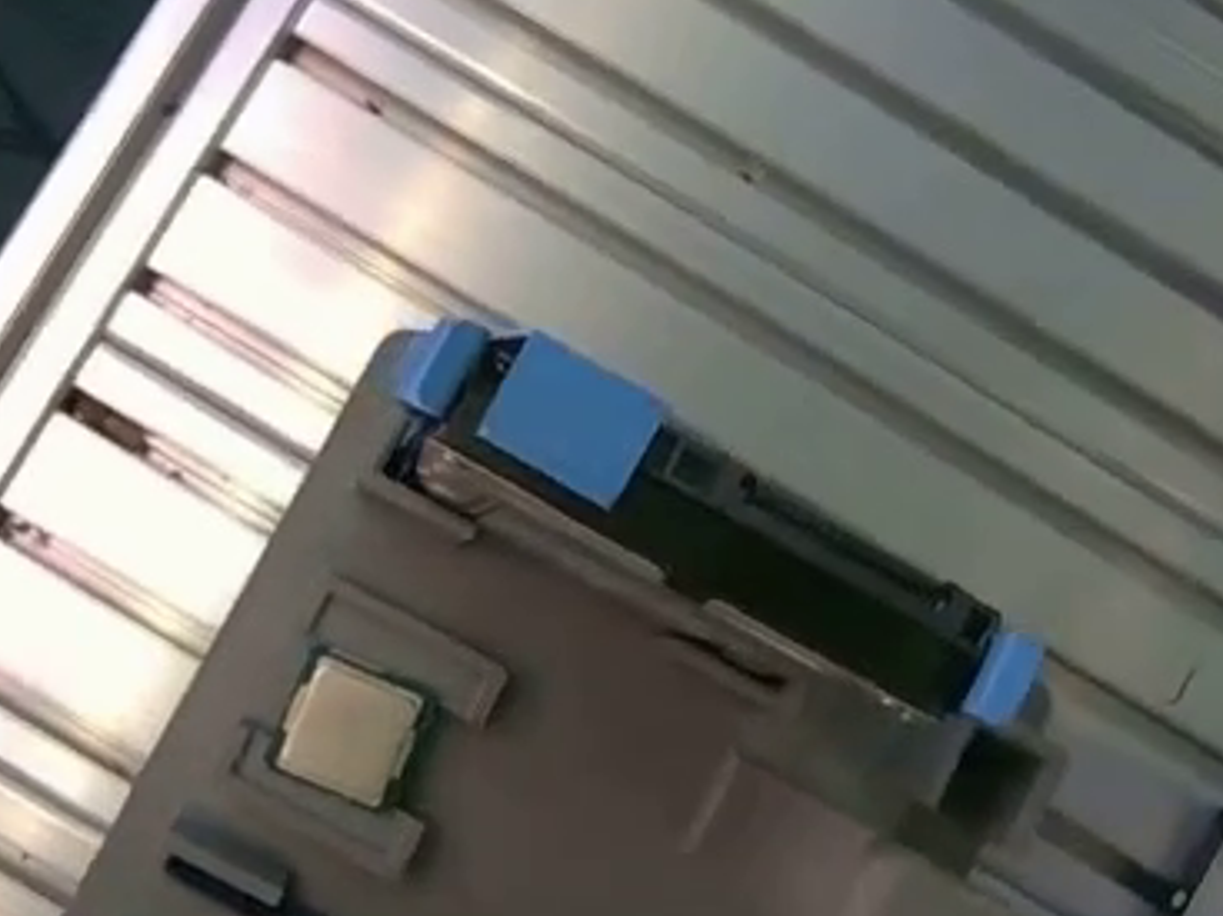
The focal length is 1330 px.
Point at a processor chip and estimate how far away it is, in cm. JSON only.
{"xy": [351, 727], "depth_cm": 35.4}
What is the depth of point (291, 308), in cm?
37.9
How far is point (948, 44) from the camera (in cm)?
38.8
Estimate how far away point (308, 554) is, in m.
0.368
